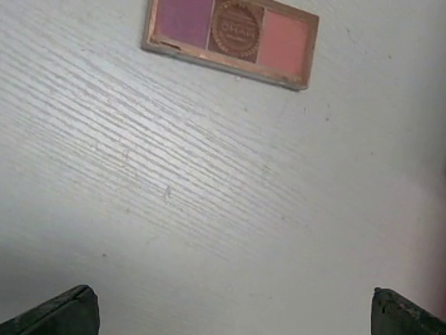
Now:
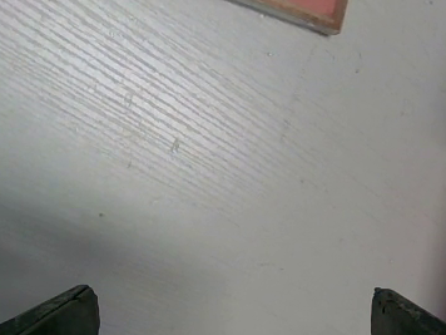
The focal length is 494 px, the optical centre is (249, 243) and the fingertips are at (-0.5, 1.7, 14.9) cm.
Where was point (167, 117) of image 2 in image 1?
[159, 168]
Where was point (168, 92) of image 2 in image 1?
[159, 147]
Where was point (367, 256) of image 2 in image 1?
[350, 283]
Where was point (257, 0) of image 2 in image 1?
[233, 66]
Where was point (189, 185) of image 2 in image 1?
[182, 225]
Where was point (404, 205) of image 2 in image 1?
[381, 235]
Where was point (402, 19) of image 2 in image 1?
[365, 72]
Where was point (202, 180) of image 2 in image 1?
[192, 221]
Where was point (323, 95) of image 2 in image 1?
[298, 142]
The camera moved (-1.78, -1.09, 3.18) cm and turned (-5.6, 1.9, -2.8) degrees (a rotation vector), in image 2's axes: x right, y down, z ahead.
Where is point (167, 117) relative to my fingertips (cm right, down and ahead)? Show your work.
Match in image 1: (159, 168)
Lens distortion: small
With the camera's turn undone = (159, 168) rotated by (5.6, -1.9, 2.8) degrees = (145, 112)
Shift in x = 145 - 167 = -22 px
Pixels from centre = 145 - 249 = -104 px
Depth = (focal length × move right - pixels from centre × move ahead) / shift = (494 × (-1.78) - (-104) × 3.18) / (-22) = (-879.32 - (-330.72)) / (-22) = -548.6 / (-22) = 24.9 cm
Right of the camera = (x - centre x) × depth / focal length = (167 - 249) × 24.9 / 494 = -4.1 cm
Down from the camera = (y - centre y) × depth / focal length = (117 - 243) × 24.9 / 494 = -6.4 cm
Offset = (right, down, depth) - fingertips = (-4.1, -6.4, 24.9) - (-0.5, 1.7, 14.9) = (-3.6, -8.1, 10.0) cm
If I closed now, would that point be between the fingertips? no
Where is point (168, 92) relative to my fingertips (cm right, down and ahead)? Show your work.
Match in image 1: (159, 147)
Lens distortion: small
With the camera's turn undone = (159, 147) rotated by (5.6, -1.9, 2.8) degrees = (146, 90)
Shift in x = 146 - 168 = -22 px
Pixels from centre = 146 - 249 = -103 px
Depth = (focal length × move right - pixels from centre × move ahead) / shift = (494 × (-1.78) - (-103) × 3.18) / (-22) = (-879.32 - (-327.54)) / (-22) = -551.78 / (-22) = 25.1 cm
Right of the camera = (x - centre x) × depth / focal length = (168 - 249) × 25.1 / 494 = -4.1 cm
Down from the camera = (y - centre y) × depth / focal length = (92 - 243) × 25.1 / 494 = -7.7 cm
Offset = (right, down, depth) - fingertips = (-4.1, -7.7, 25.1) - (-0.5, 1.7, 14.9) = (-3.6, -9.4, 10.2) cm
If I closed now, would that point be between the fingertips? no
